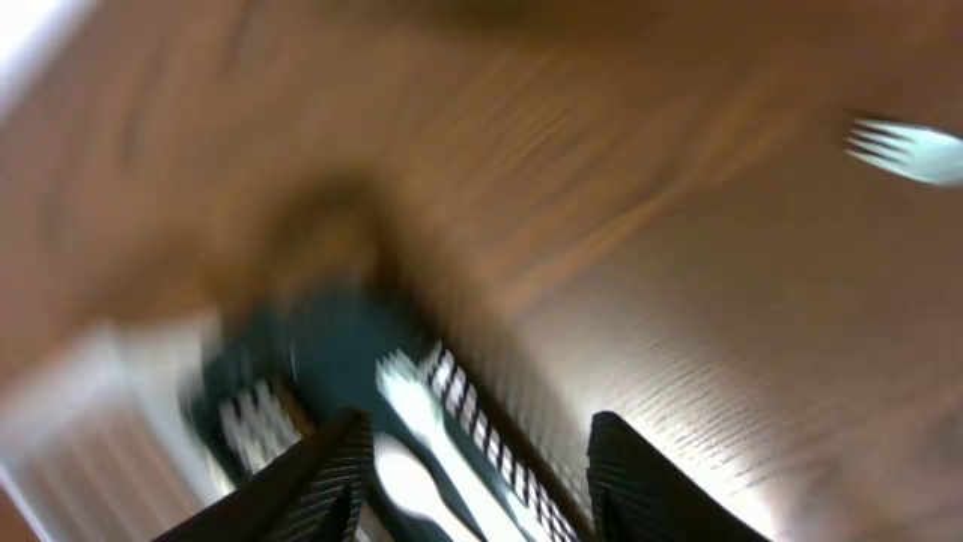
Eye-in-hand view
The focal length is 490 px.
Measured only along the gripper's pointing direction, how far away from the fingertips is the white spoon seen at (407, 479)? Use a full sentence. To be level with the white spoon seen at (407, 479), the gripper must still advance 168 mm.
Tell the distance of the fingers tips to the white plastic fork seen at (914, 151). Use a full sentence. From the end effector fingertips to the white plastic fork seen at (914, 151) it is 302 mm.
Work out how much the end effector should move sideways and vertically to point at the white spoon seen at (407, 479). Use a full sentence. To center the white spoon seen at (407, 479) on the tool axis, the gripper moves 48 mm left and 195 mm down.
